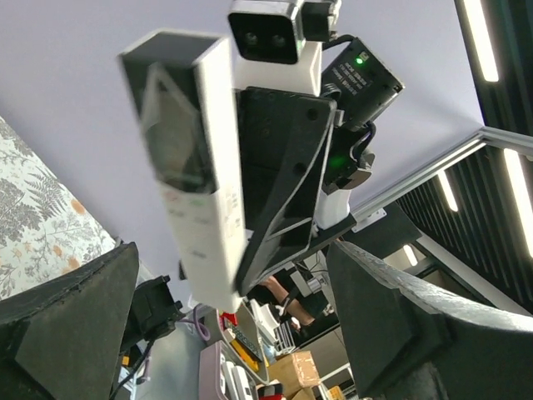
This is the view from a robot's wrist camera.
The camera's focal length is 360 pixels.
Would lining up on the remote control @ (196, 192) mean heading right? no
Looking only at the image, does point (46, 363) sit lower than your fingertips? Yes.
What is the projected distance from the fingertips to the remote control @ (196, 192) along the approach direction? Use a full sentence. Ignoring sideways offset, the remote control @ (196, 192) is ahead of the fingertips along the approach axis by 10 mm.
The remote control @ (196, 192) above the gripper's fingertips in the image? Yes.
